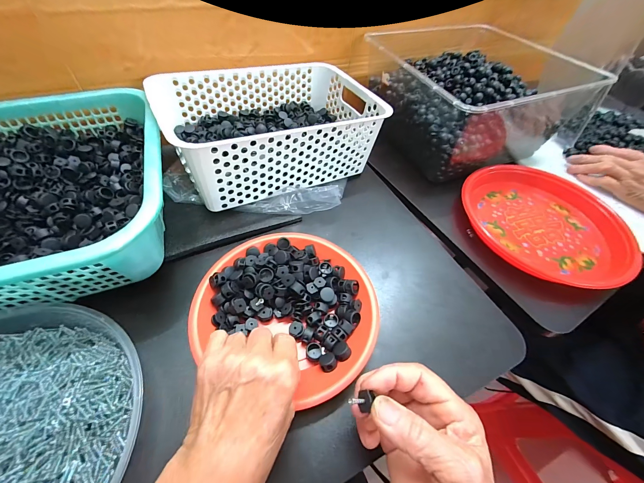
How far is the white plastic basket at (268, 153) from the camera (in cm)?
43.6
